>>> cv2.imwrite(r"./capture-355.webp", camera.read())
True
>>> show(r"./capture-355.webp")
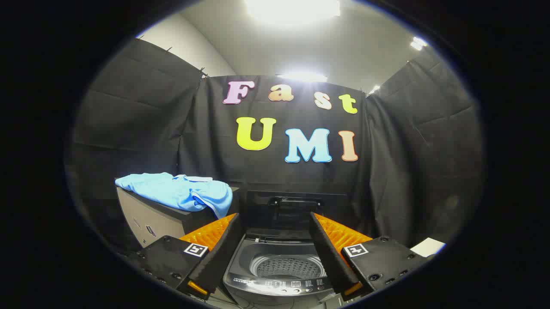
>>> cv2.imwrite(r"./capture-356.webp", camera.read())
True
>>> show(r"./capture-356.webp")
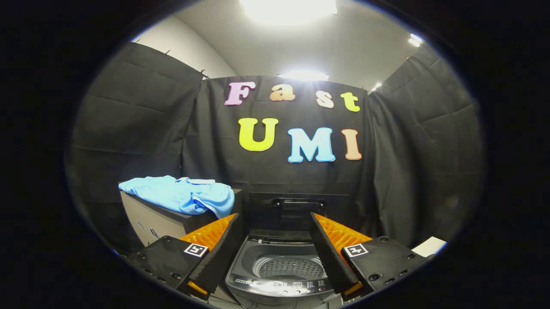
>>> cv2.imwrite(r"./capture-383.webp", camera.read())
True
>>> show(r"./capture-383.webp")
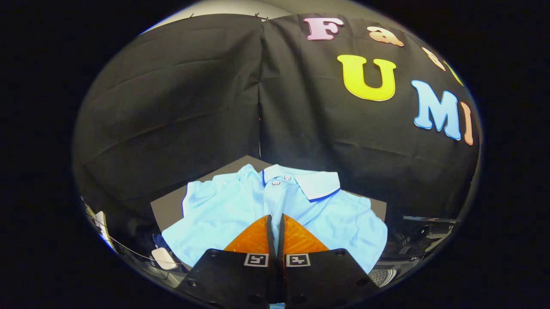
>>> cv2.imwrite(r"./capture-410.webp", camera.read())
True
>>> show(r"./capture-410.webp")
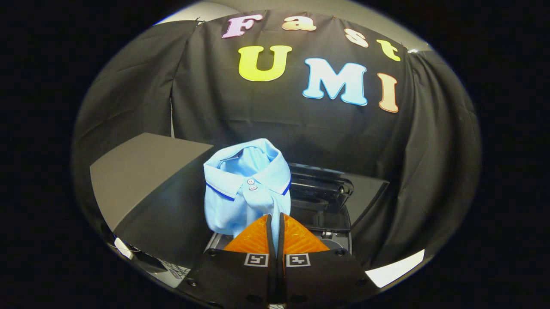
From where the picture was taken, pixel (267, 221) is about twelve centimetres away.
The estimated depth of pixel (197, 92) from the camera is seventy-two centimetres.
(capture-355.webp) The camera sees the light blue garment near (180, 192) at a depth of twenty-six centimetres.
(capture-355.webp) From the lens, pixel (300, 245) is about forty-four centimetres away.
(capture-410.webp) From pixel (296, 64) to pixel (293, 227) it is eighty-three centimetres.
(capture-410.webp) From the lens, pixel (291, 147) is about eighty centimetres away.
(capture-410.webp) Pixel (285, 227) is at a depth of eleven centimetres.
